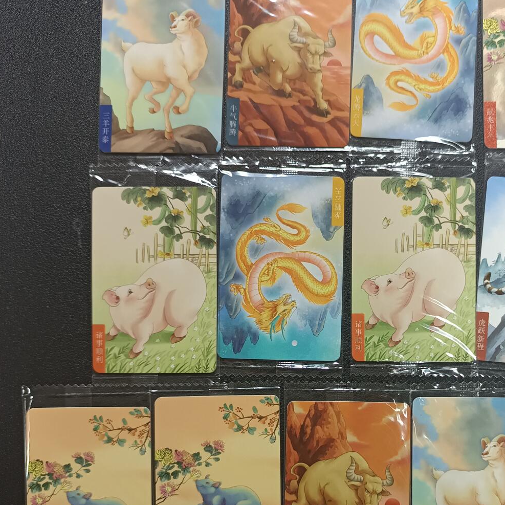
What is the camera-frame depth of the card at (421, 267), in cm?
30.7
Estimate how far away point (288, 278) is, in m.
0.302
